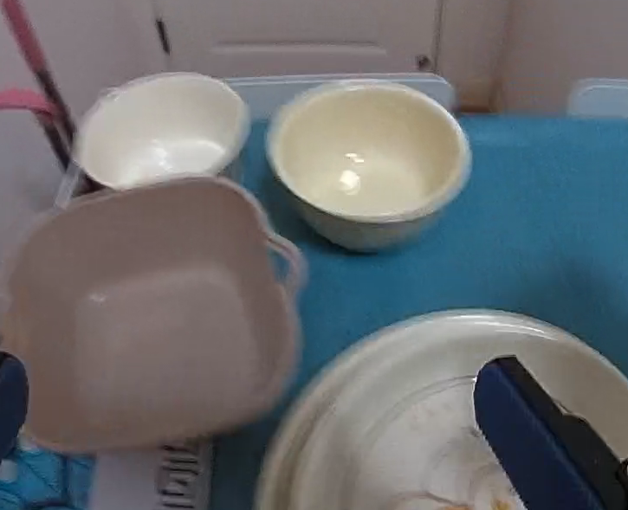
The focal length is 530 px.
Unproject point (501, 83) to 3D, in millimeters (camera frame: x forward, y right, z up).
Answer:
(1325, 518, 453)

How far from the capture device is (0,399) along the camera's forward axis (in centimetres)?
8.7

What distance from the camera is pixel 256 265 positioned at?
0.29 metres

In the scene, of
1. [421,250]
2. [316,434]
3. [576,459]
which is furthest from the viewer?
[421,250]

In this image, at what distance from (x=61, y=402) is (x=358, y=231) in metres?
0.19

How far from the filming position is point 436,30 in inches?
49.51

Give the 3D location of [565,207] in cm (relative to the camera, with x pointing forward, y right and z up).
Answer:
(34.6, 17.8, 3.1)

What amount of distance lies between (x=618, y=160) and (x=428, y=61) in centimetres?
107.1

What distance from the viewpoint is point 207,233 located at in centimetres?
32.1

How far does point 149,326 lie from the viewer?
31.0cm

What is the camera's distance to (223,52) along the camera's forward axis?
1451 millimetres

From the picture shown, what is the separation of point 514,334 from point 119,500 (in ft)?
0.72

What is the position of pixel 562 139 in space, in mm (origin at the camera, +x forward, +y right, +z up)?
(381, 199, 87)

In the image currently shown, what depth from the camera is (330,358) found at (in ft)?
0.96

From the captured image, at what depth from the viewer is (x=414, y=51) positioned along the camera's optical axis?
52.33 inches

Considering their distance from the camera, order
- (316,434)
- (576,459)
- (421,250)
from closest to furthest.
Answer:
(576,459)
(316,434)
(421,250)

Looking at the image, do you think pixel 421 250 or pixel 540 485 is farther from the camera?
pixel 421 250

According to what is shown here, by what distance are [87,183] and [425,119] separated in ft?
0.76

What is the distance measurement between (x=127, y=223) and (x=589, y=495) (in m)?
0.29

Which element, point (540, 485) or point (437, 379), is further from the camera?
point (437, 379)

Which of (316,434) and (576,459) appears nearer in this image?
(576,459)

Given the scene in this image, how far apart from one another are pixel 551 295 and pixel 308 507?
195 millimetres

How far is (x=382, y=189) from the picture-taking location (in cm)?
35.6
